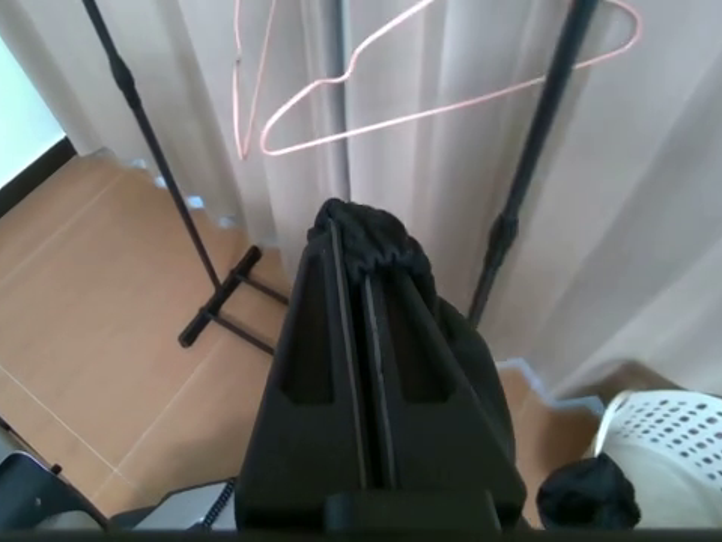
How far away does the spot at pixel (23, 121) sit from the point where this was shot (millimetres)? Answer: 1754 mm
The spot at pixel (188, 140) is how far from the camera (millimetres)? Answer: 1428 mm
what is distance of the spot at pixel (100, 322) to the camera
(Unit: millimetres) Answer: 1544 mm
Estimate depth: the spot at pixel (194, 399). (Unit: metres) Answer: 1.396 m
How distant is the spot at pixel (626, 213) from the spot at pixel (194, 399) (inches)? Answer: 45.9 in
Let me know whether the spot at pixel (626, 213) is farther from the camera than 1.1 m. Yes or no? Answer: no
